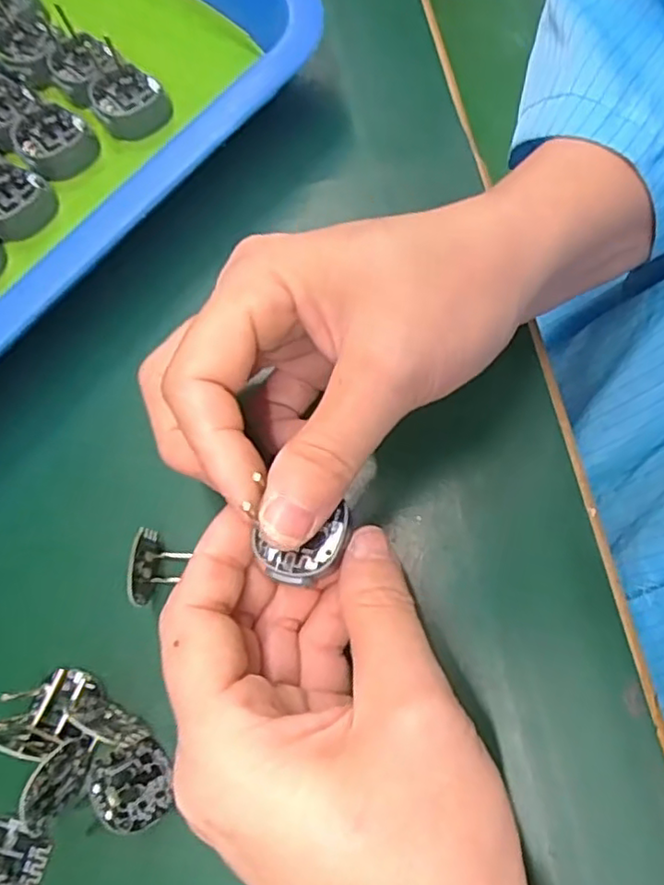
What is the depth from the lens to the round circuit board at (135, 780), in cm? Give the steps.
Edge pixels: (130, 746), (129, 835)
Physical size across the line of sight ≈ 2.6 cm
Size in the image = √((130 − 129)² + (835 − 746)²) = 89 px
Focal length ≈ 640 px
Depth = focal length × physical size ÷ size in the image = 640 × 2.6 ÷ 89 = 18.7 cm
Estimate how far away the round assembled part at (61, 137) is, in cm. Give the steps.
Edge pixels: (26, 114), (83, 171)
Physical size across the line of sight ≈ 3.2 cm
Size in the image = √((83 − 26)² + (171 − 114)²) = 81 px
Depth = focal length × physical size ÷ size in the image = 640 × 3.2 ÷ 81 = 25.3 cm
